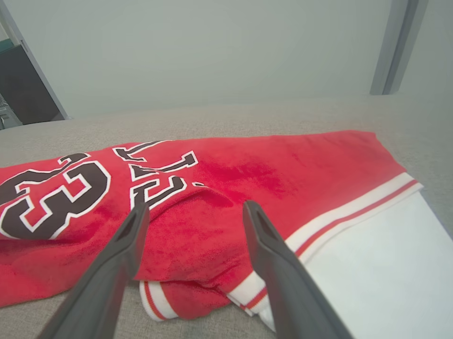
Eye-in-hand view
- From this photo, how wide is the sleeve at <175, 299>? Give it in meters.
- Around 0.022 meters, I'd say.
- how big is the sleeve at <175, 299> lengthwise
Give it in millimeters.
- It comes to about 52 millimeters.
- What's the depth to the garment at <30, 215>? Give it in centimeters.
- Looks like 15.6 centimeters.
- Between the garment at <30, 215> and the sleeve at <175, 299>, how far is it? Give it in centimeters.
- Around 11.1 centimeters.
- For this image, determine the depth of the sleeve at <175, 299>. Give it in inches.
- Its depth is about 5.3 inches.
